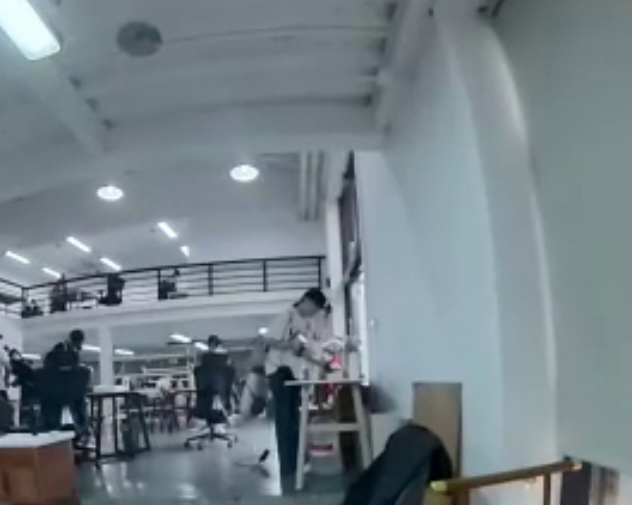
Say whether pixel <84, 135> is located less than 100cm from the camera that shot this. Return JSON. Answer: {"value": false}
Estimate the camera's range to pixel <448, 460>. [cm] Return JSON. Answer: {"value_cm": 97.9}
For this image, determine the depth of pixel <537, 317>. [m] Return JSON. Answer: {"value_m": 1.074}
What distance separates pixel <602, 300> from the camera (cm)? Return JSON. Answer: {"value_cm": 86.5}
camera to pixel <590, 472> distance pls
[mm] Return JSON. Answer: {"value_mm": 880}
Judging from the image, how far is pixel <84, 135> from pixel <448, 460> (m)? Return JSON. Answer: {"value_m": 2.731}
